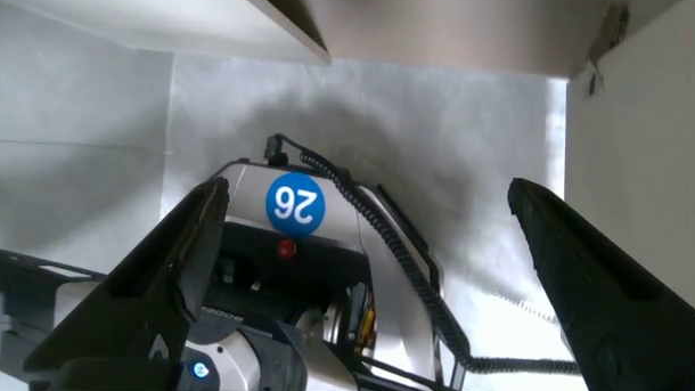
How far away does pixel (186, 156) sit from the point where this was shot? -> About 34.6 inches from the camera.
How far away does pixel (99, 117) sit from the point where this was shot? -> About 28.2 inches from the camera.
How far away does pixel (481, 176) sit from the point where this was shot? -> About 27.0 inches from the camera.
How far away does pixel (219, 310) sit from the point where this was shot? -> About 16.2 inches from the camera.
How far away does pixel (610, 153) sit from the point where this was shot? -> About 15.7 inches from the camera.
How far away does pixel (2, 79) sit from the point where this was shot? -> About 21.6 inches from the camera.
